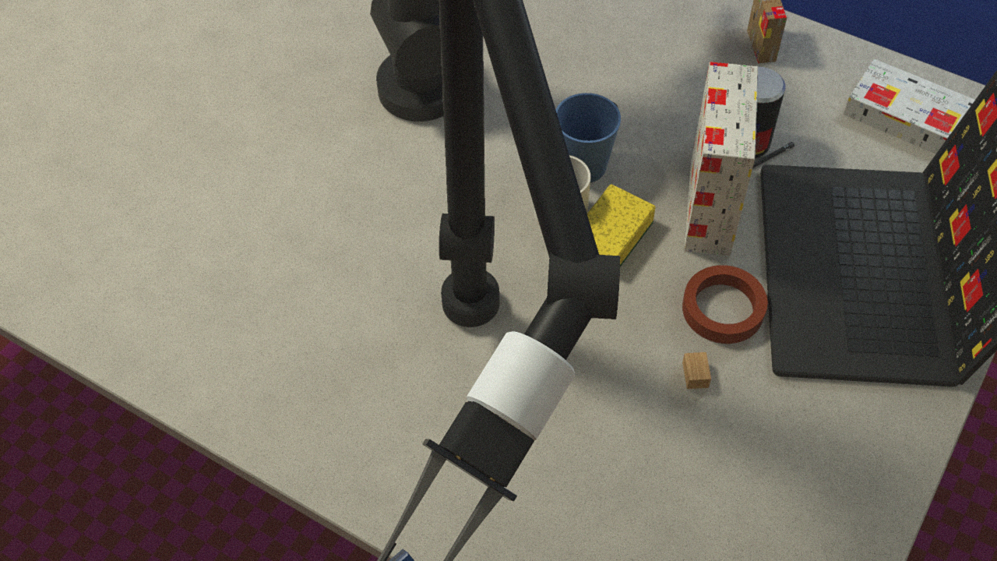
Q: Along the viewing direction, how far away is the block at pixel (696, 370) in metres?
A: 1.5 meters
Q: Along the viewing direction, how far away is the box at pixel (766, 29) in metres?
A: 1.7 meters
Q: Along the viewing direction, how far away is the spot at (889, 523) in metres?
A: 1.4 meters
Q: Along the viewing direction, how far away is the cup at pixel (590, 125) in metres?
A: 1.7 meters
Q: Along the viewing direction, how far away is the spot at (952, 499) in metres?
A: 2.3 meters
Q: Along the viewing direction, how far away is the spot at (429, 40) in metres?
A: 1.6 meters
Q: Estimate the distance between the camera and the spot at (225, 459). Give it in metres.
A: 1.4 meters
